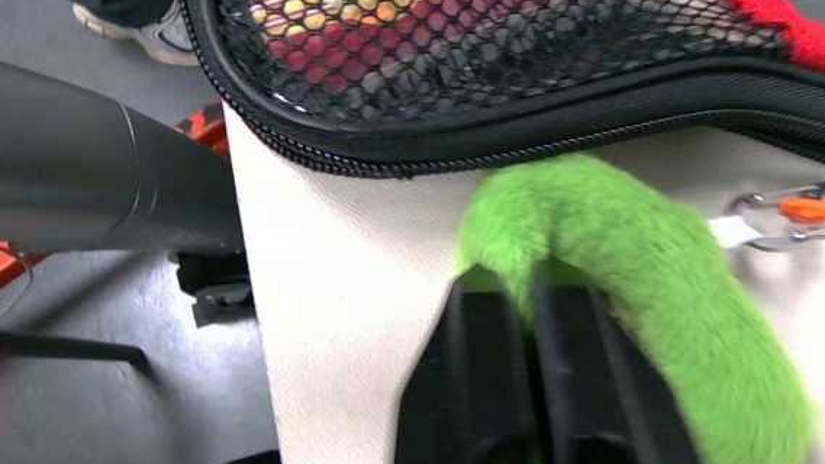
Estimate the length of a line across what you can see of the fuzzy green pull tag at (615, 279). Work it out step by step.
Real span ≈ 7.1 cm
Endpoints: (500, 171), (805, 456)
Apparent span = sqrt((805 - 500)^2 + (456 - 171)^2) = 417 px
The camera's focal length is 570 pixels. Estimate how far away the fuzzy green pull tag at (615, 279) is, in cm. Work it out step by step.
Depth = focal length * real span / apparent span = 570 * 7.1 / 417 = 9.7 cm
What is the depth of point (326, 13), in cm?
11.4
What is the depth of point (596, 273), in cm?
9.4
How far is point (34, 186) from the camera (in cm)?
29.6
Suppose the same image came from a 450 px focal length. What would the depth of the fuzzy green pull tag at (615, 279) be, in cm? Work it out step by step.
Depth = focal length * real span / apparent span = 450 * 7.1 / 417 = 7.7 cm
